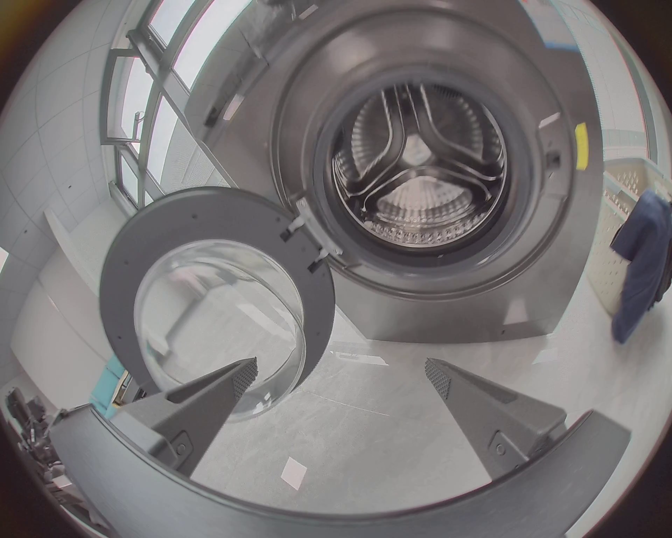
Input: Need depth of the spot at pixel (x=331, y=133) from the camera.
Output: 8.1 inches
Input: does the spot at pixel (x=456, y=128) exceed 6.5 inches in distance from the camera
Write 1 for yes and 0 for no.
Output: 1
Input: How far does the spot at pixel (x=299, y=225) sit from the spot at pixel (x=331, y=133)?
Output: 6.2 inches
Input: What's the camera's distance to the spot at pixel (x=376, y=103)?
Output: 14.0 inches
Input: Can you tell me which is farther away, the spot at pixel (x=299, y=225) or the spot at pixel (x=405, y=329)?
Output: the spot at pixel (x=405, y=329)
